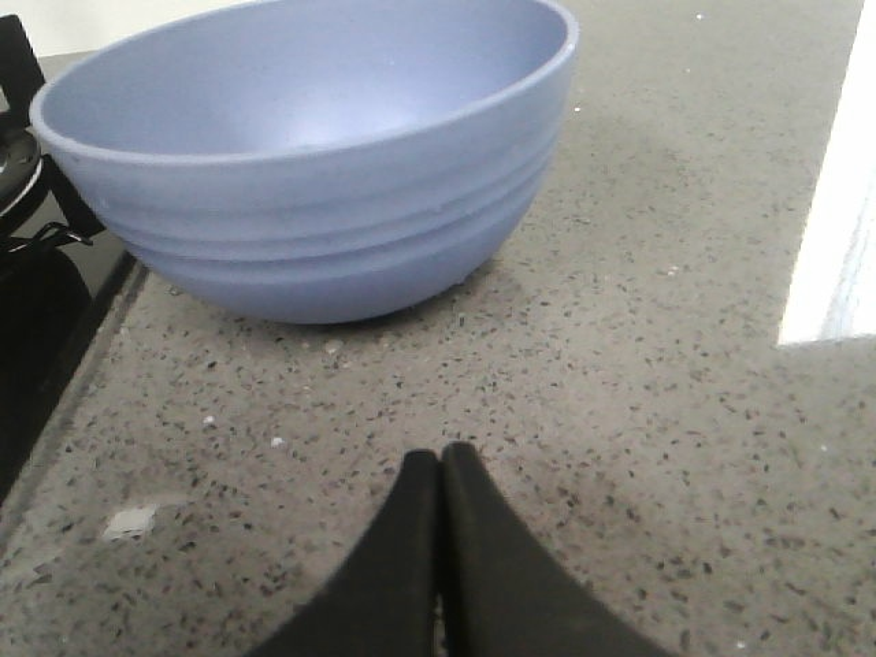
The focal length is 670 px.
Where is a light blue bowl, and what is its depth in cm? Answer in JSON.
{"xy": [308, 160], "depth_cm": 13.3}
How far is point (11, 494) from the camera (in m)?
0.168
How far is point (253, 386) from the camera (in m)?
0.191
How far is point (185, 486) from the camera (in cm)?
16.5
